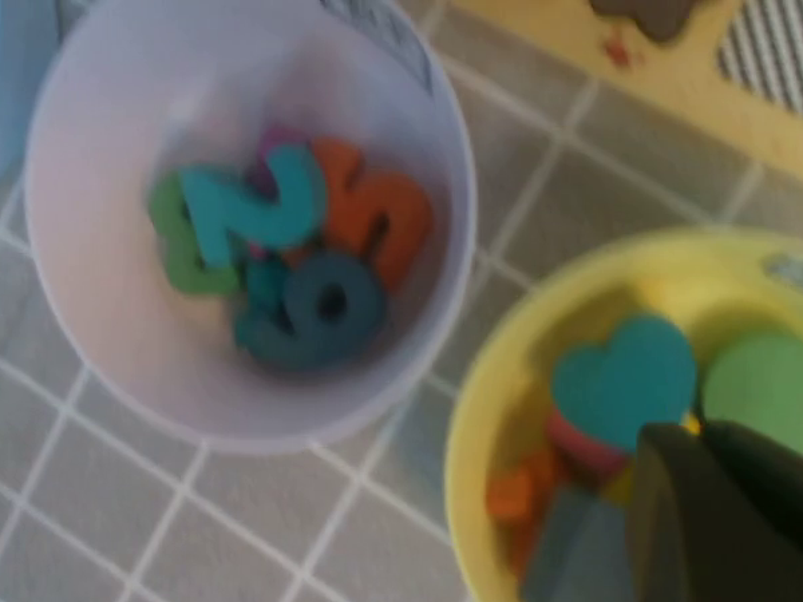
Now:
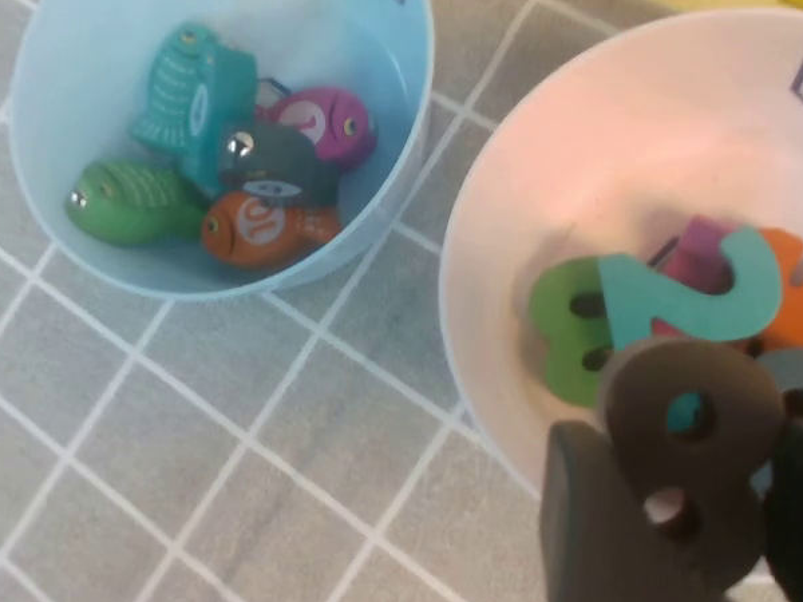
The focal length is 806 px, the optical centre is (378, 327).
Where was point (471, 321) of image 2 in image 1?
[73, 240]
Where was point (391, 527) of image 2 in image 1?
[77, 398]
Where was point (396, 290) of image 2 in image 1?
hidden
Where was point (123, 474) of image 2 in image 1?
out of view
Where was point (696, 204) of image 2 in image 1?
[289, 108]
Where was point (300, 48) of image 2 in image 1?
out of view
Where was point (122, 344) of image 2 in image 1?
out of view
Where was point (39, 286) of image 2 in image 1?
out of view
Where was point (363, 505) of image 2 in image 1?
[54, 382]
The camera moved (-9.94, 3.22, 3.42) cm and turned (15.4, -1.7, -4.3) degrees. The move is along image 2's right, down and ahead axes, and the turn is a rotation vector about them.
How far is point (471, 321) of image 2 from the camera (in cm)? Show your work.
Same point in image 1: (73, 240)
Lens distortion: small
With the camera's turn undone = (73, 240) rotated by (-15.4, 1.7, 4.3) degrees = (98, 436)
Disparity in x = 98 - 471 = -373 px
Pixels from centre = 98 - 378 = -280 px
Depth = (focal length * move right - pixels from centre * move ahead) / disparity = (806 * (-9.94) - (-280) * 3.42) / (-373) = (-8011.64 - (-957.6)) / (-373) = -7054.04 / (-373) = 18.9 cm
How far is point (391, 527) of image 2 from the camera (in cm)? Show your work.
Same point in image 1: (77, 398)
Lens distortion: small
With the camera's turn undone = (77, 398) rotated by (-15.4, 1.7, 4.3) degrees = (74, 601)
Disparity in x = 74 - 391 = -317 px
Pixels from centre = 74 - 378 = -304 px
Depth = (focal length * move right - pixels from centre * move ahead) / disparity = (806 * (-9.94) - (-304) * 3.42) / (-317) = (-8011.64 - (-1039.68)) / (-317) = -6971.96 / (-317) = 22.0 cm
